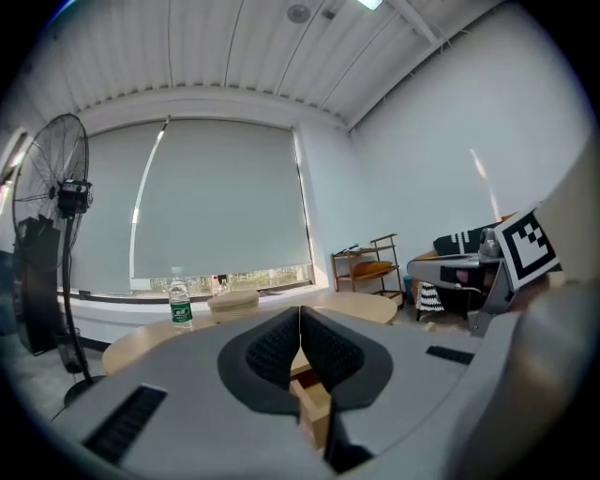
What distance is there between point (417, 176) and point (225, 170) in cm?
236.7

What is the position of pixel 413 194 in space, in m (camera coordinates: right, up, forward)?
(1.471, 0.547, 1.523)

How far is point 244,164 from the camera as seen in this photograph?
5.072 feet

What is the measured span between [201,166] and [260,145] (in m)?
0.815

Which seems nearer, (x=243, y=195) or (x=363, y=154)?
(x=243, y=195)

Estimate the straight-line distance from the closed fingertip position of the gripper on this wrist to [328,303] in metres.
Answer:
0.600

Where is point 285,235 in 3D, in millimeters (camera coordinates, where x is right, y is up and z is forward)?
(-167, 9, 1567)

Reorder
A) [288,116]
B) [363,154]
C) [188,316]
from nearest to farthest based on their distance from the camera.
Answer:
[188,316] < [288,116] < [363,154]

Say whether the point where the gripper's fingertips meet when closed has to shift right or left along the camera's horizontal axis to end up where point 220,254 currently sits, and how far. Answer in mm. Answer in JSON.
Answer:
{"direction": "left", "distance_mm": 770}

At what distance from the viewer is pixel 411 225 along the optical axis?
1584 millimetres

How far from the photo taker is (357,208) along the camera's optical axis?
182.1 cm

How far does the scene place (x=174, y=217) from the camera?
3.687 feet

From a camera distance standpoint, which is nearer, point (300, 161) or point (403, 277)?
point (403, 277)

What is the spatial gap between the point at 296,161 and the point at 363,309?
196.5 cm

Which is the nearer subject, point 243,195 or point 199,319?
point 199,319

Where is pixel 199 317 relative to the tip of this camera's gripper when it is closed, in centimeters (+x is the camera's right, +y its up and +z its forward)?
(-49.6, -33.7, 43.7)

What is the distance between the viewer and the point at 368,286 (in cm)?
158.7

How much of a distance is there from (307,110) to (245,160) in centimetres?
138.5

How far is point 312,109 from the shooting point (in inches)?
75.32

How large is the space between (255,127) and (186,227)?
1.672 meters

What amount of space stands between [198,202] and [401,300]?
7.885 ft

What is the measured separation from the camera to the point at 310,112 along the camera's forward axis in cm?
186.5

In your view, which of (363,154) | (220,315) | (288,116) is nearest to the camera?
(220,315)

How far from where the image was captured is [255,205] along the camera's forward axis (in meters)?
1.498

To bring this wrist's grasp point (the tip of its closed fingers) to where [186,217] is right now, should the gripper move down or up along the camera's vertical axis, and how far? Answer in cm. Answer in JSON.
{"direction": "up", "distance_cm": 24.6}

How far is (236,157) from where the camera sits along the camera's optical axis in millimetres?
1525

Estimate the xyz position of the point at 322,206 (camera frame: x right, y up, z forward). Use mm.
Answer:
(251, 336, 1565)
